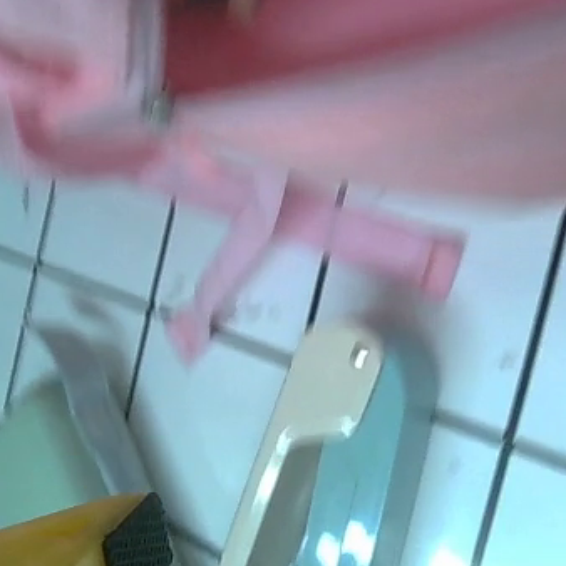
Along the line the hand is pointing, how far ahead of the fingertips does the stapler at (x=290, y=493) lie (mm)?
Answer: 127 mm
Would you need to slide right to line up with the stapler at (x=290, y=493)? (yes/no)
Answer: no
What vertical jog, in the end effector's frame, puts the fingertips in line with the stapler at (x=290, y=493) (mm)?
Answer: 118 mm down
